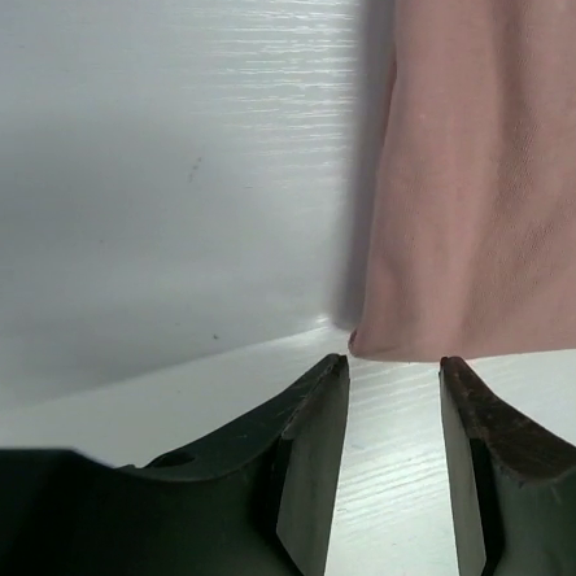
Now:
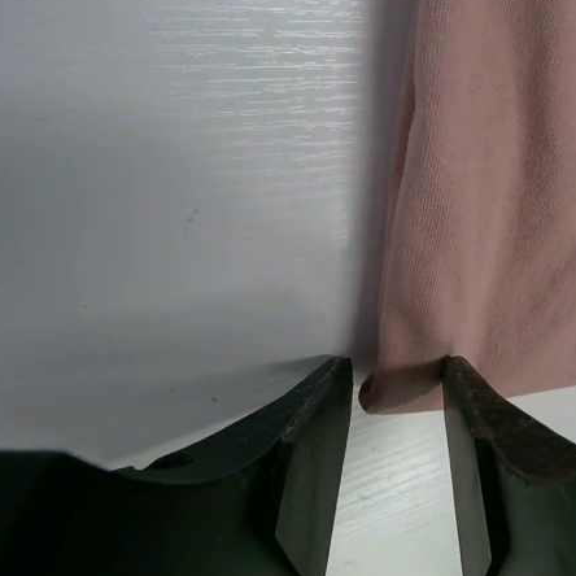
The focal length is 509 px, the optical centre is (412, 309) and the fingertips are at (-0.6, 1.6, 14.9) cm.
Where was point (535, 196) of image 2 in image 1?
[513, 157]
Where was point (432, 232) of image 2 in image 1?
[413, 186]
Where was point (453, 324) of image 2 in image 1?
[436, 276]
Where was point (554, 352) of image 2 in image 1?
[540, 314]
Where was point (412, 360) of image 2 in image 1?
[397, 312]
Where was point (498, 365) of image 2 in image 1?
[483, 321]
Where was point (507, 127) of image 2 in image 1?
[485, 89]
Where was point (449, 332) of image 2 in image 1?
[433, 284]
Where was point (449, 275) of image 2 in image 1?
[430, 228]
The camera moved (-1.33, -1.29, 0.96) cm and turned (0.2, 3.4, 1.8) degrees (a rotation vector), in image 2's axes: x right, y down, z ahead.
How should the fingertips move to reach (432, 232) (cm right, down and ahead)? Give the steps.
In image 1: (413, 186)
Lens distortion: small
With the camera's turn undone = (413, 186) rotated by (-0.2, -3.4, -1.8) degrees = (379, 188)
Shift in x = 379 - 432 = -53 px
Pixels from centre = 379 - 412 = -33 px
Depth = (focal length * move right - pixels from centre * move ahead) / shift = (509 * (-1.33) - (-33) * 0.96) / (-53) = (-676.97 - (-31.68)) / (-53) = -645.29 / (-53) = 12.2 cm
Right of the camera = (x - centre x) * depth / focal length = (432 - 412) * 12.2 / 509 = 0.5 cm
Down from the camera = (y - centre y) * depth / focal length = (232 - 309) * 12.2 / 509 = -1.8 cm
From the fingertips = (right, down, depth) - fingertips = (0.5, -1.8, 12.2) - (-0.6, 1.6, 14.9) = (1.1, -3.4, -2.7) cm
Between the fingers? no
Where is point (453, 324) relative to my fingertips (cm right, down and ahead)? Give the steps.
In image 1: (436, 276)
Lens distortion: small
With the camera's turn undone = (436, 276) rotated by (-0.2, -3.4, -1.8) degrees = (405, 278)
Shift in x = 405 - 453 = -48 px
Pixels from centre = 405 - 412 = -7 px
Depth = (focal length * move right - pixels from centre * move ahead) / shift = (509 * (-1.33) - (-7) * 0.96) / (-48) = (-676.97 - (-6.72)) / (-48) = -670.25 / (-48) = 14.0 cm
Right of the camera = (x - centre x) * depth / focal length = (453 - 412) * 14.0 / 509 = 1.1 cm
Down from the camera = (y - centre y) * depth / focal length = (324 - 309) * 14.0 / 509 = 0.4 cm
From the fingertips = (right, down, depth) - fingertips = (1.1, 0.4, 14.0) - (-0.6, 1.6, 14.9) = (1.7, -1.2, -0.9) cm
Between the fingers? maybe
